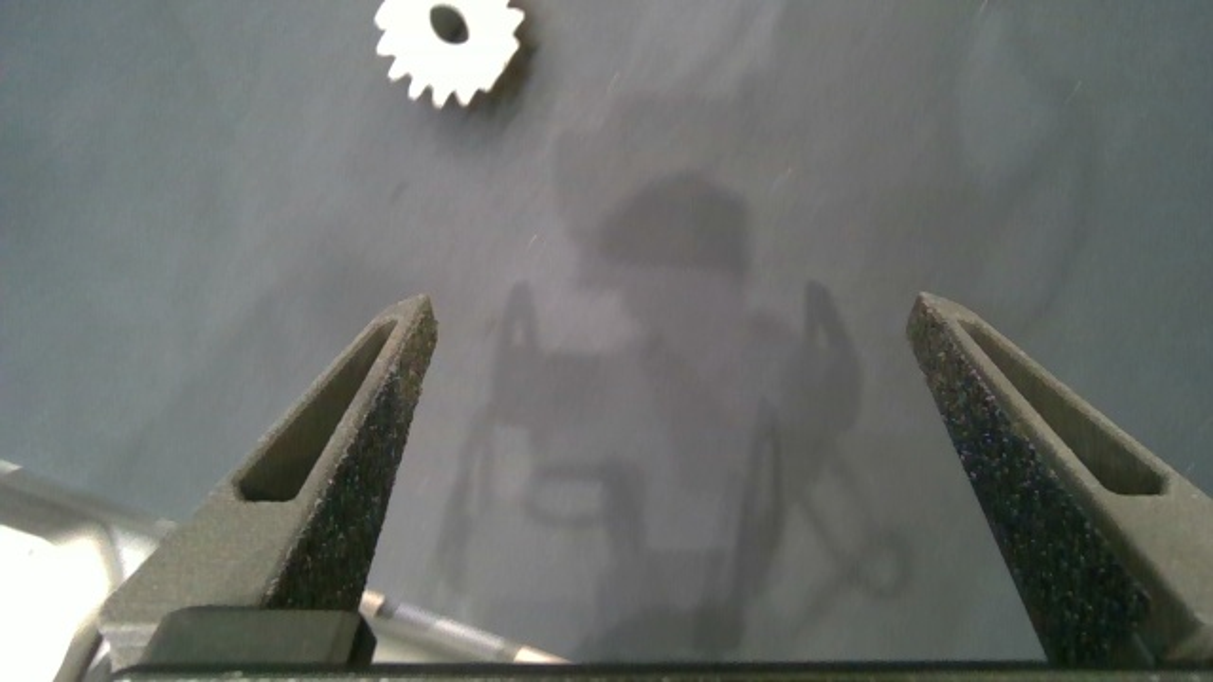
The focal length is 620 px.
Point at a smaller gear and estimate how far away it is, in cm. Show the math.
Pixel: (448, 38)
Edges: (380, 53), (514, 53)
Size in the image = 514 - 380 = 134 px
Real size ≈ 4.1 cm
Depth = focal length * real size / size in the image = 620 * 4.1 / 134 = 19.0 cm
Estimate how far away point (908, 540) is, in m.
0.231
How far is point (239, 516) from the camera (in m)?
0.074
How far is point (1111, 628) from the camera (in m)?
0.072
